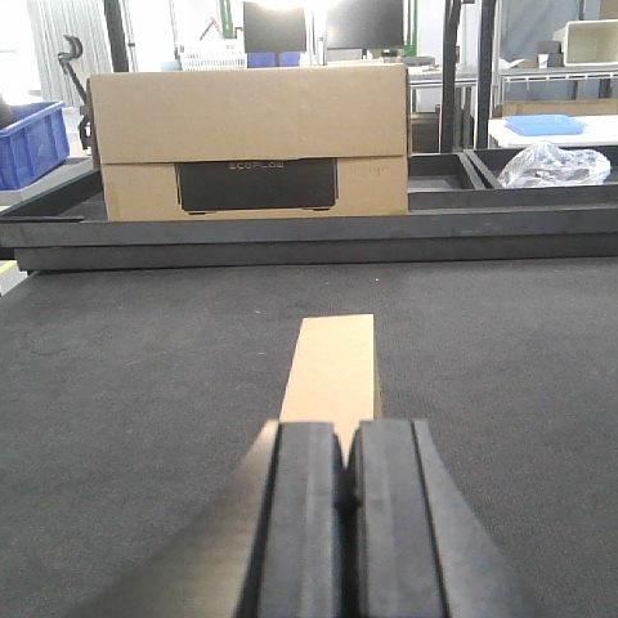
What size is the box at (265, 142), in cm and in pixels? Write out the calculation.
True size ≈ 44.9 cm
Opposite edges: (98, 148), (407, 138)
Apparent size = √((407 − 98)² + (148 − 138)²) = 309 px
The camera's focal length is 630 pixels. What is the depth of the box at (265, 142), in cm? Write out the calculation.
Depth = focal length × true size / apparent size = 630 × 44.9 / 309 = 91.5 cm
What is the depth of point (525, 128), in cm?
214.9
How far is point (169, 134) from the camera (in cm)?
92.4
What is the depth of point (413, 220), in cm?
95.0
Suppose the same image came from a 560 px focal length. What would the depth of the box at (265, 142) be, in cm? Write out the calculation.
Depth = focal length × true size / apparent size = 560 × 44.9 / 309 = 81.4 cm
